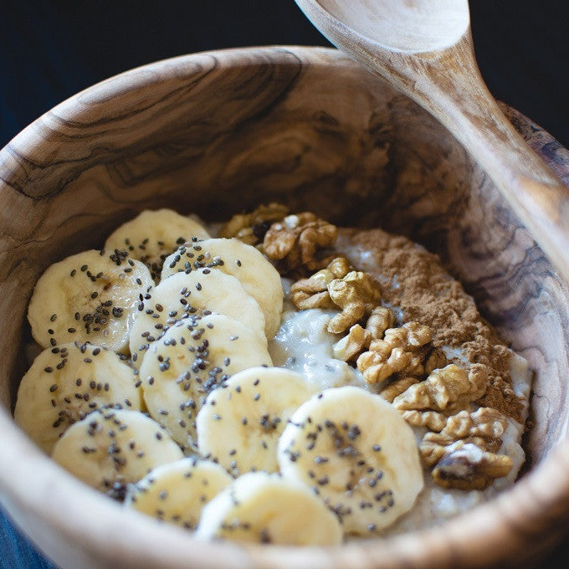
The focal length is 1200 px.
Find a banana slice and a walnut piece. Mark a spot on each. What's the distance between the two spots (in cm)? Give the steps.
Banana slice: at (353, 456), depth ≈ 24.9 cm
Walnut piece: at (445, 390), depth ≈ 26.9 cm
Gap in the image plane ≈ 2.6 cm
Depth gap = 26.9 − 24.9 = 2.0 cm
Total distance = √(gap in the image plane² + depth gap²) = √(2.6² + 2.0²) = 3.3 cm
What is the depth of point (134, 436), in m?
0.252
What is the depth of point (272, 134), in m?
0.311
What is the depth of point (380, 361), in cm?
27.4
